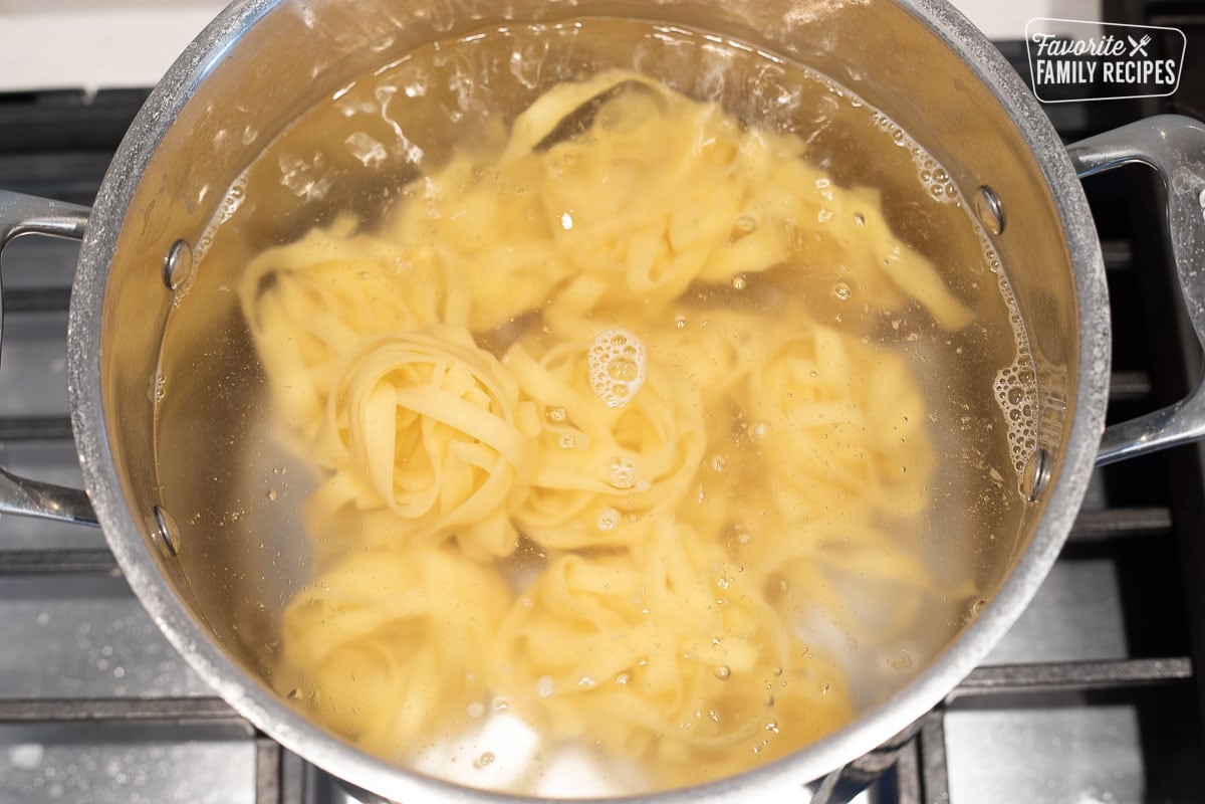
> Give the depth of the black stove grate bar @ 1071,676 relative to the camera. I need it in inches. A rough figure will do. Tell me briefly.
Looks like 20 in.
